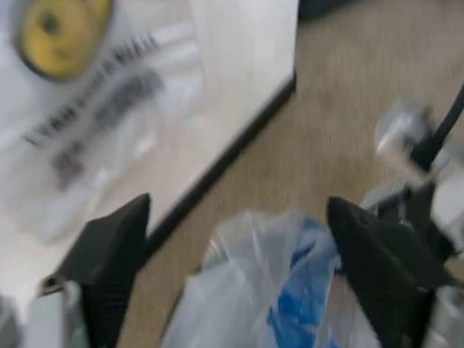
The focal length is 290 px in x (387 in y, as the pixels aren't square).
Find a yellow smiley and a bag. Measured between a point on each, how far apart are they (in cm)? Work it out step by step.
Yellow smiley: pixel (63, 24), depth: about 32.4 cm
Bag: pixel (55, 87), depth: about 34.1 cm
Offset in the image plane: about 5.0 cm
Depth offset = 34.1 - 32.4 = 1.7 cm
Distance = sqrt(offset in the image plane^2 + depth offset^2) = sqrt(5.0^2 + 1.7^2) = 5.3 cm
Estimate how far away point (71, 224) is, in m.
0.426
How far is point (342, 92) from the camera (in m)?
0.819
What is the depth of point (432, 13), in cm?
92.4
